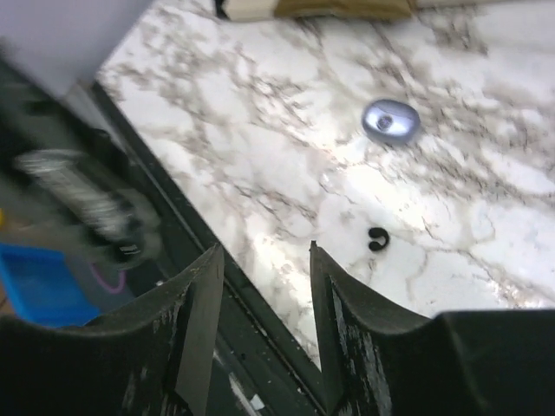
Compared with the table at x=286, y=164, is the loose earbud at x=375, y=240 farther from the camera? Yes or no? no
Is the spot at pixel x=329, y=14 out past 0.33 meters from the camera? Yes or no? yes
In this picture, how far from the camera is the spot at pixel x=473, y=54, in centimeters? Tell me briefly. In this image, the depth of the spot at pixel x=473, y=54 is roughly 37.6 centimeters.
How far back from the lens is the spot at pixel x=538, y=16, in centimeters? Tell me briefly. The range from the camera to the spot at pixel x=538, y=16 is 35.8 centimeters.
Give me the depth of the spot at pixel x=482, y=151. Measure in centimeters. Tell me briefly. The spot at pixel x=482, y=151 lies at roughly 35.2 centimeters from the camera.
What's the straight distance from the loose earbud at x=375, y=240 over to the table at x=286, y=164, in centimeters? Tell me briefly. The 3D distance between the loose earbud at x=375, y=240 and the table at x=286, y=164 comes to 15.1 centimeters.
